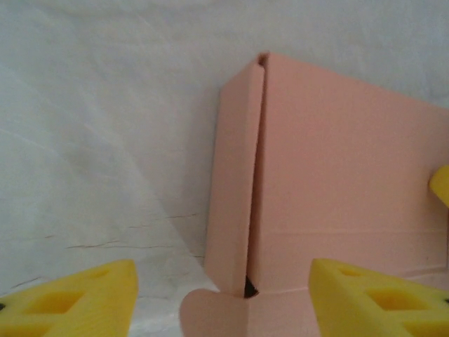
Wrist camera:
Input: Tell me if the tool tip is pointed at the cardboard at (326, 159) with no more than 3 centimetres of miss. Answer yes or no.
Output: no
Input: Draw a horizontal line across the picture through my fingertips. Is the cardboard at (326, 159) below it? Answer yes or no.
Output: No.
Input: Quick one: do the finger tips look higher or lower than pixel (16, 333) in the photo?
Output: In the photo, the finger tips appear higher than pixel (16, 333).
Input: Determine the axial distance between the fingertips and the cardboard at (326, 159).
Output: The approach-axis offset between the TCP and the cardboard at (326, 159) is 5.0 centimetres.
